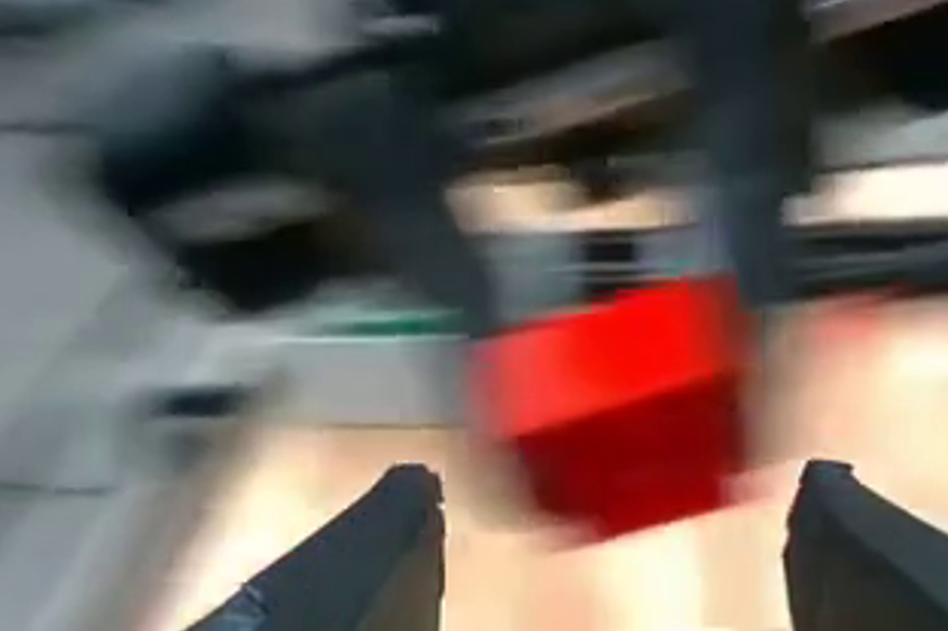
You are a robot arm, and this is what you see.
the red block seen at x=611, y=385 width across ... 0.032 m
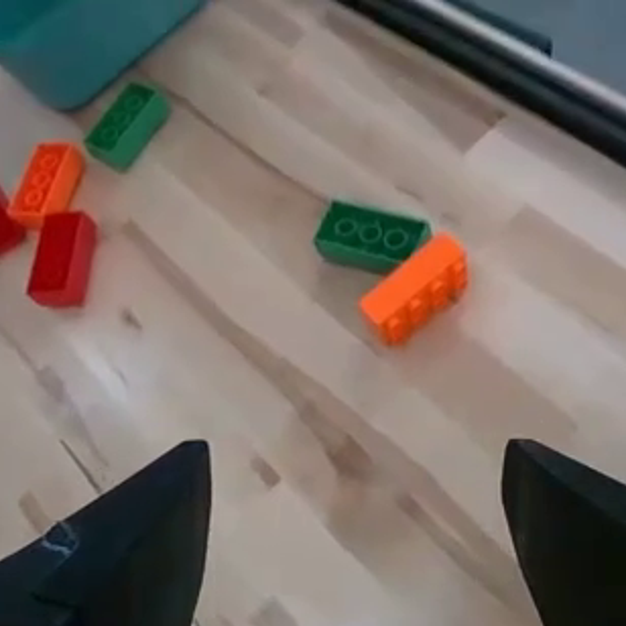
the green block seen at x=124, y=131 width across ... 0.036 m
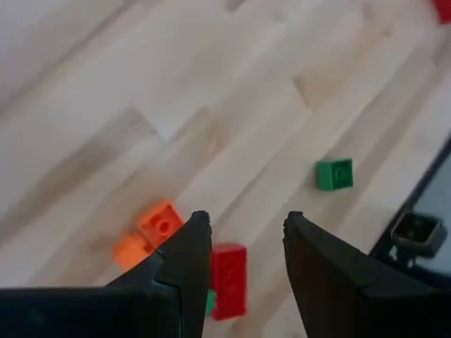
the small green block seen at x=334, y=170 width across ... 0.039 m
